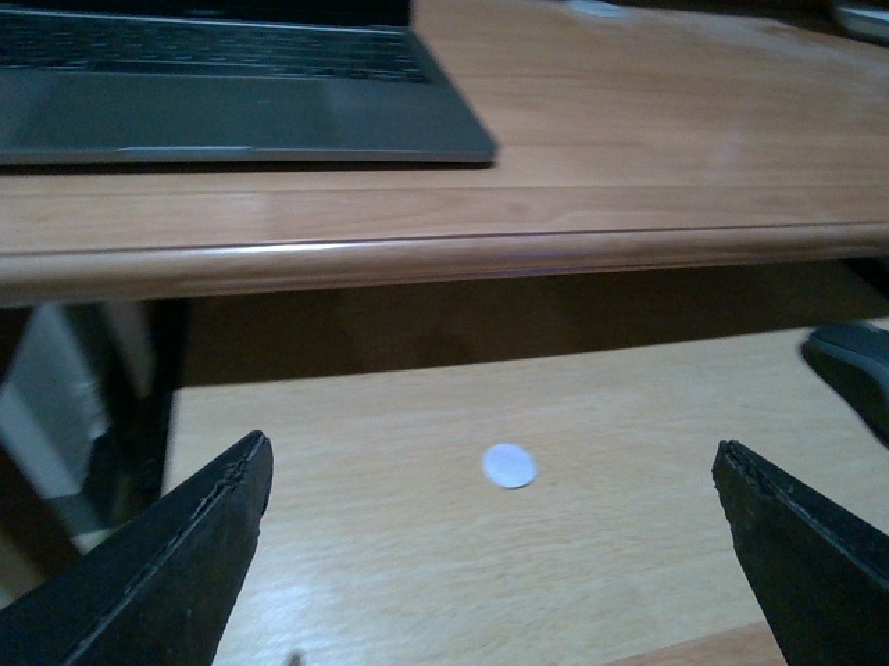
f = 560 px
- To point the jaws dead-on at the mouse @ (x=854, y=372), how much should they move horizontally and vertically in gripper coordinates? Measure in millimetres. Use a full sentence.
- Aligning the claw with the mouse @ (x=854, y=372) in the tool frame takes 236 millimetres to the right and 110 millimetres down.
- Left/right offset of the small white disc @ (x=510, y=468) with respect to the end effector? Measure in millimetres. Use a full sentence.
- With respect to the gripper tips, the lateral displacement of the small white disc @ (x=510, y=468) is 23 millimetres to the right.
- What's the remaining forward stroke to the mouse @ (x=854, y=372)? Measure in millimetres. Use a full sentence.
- The gripper's remaining advance to be level with the mouse @ (x=854, y=372) is 195 millimetres.
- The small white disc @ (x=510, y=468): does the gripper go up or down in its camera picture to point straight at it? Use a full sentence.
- For the jaws to point directly at the small white disc @ (x=510, y=468), the camera frame direction is down.
